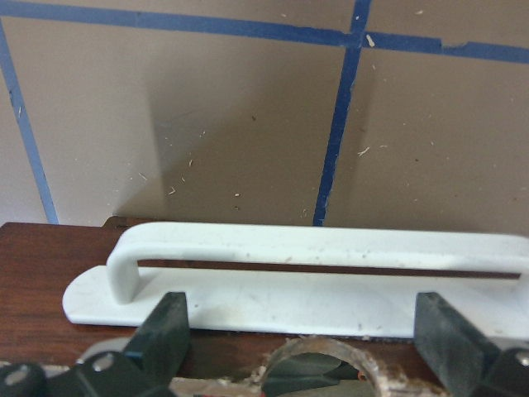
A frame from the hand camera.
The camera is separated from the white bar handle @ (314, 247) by 14.5 centimetres.
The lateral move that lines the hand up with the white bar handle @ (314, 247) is 0.5 centimetres to the right.
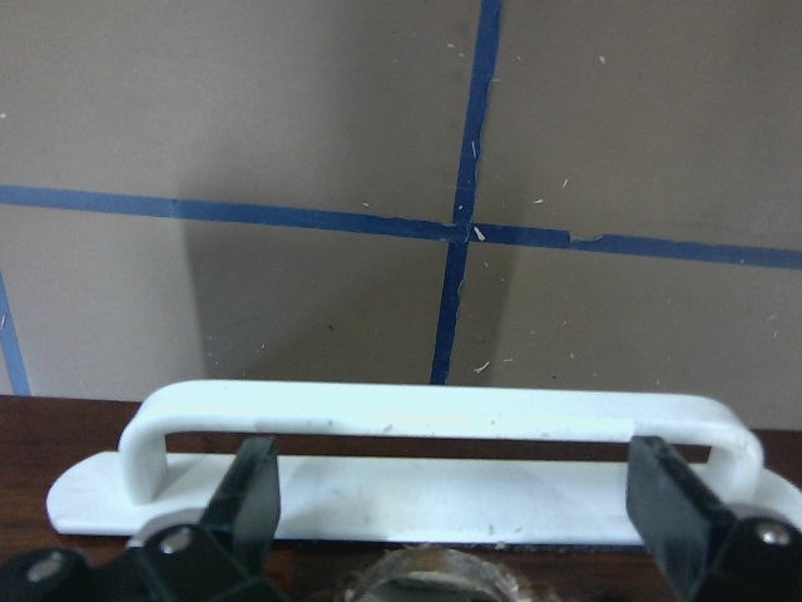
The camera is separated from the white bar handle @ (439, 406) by 14.3 centimetres.
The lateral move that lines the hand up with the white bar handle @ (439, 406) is 0.4 centimetres to the left.
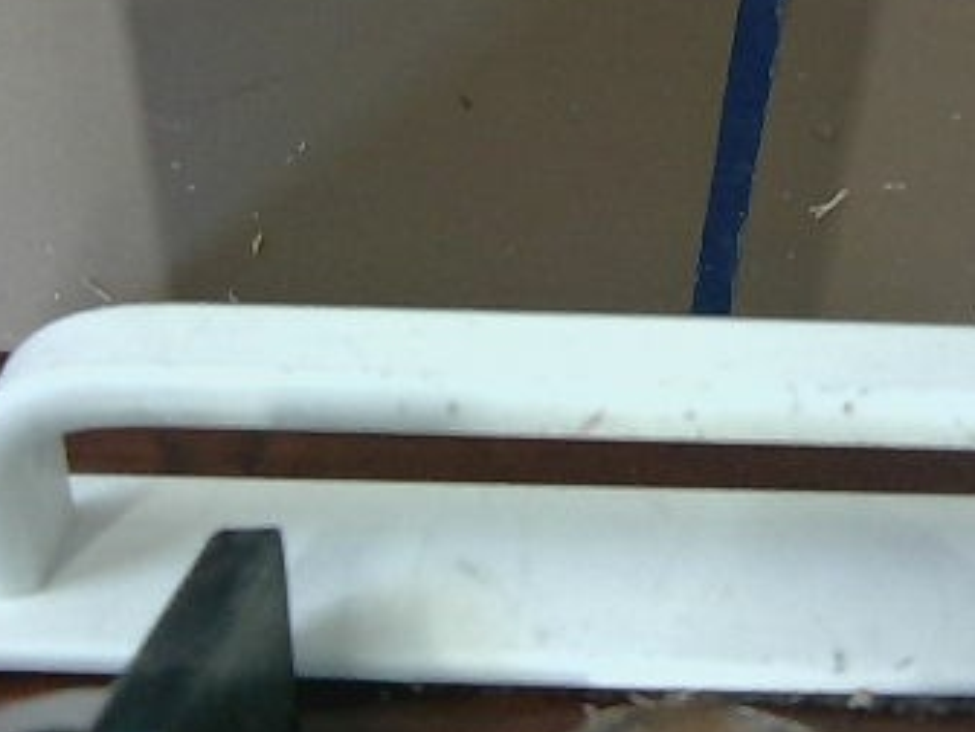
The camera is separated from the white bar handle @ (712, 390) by 14.3 centimetres.
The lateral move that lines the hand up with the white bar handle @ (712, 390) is 0.2 centimetres to the right.
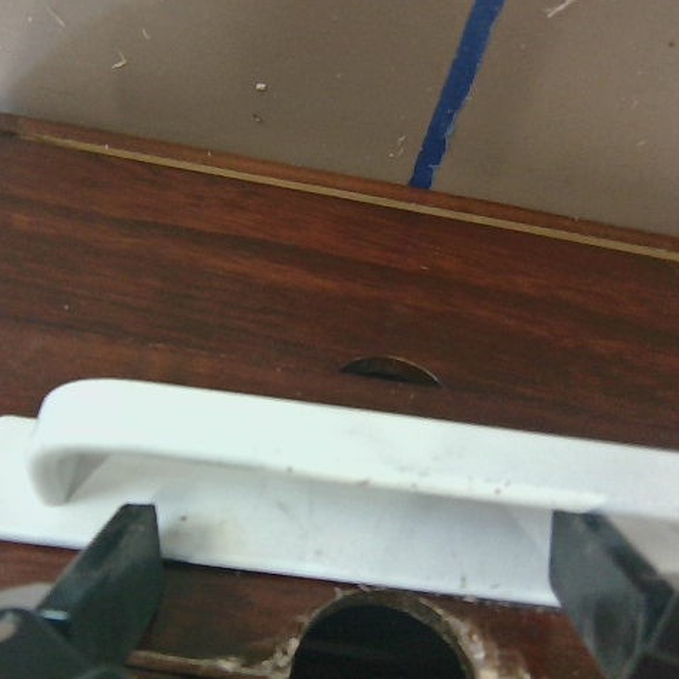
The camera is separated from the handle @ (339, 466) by 13.0 centimetres.
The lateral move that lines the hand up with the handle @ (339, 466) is 0.4 centimetres to the left.
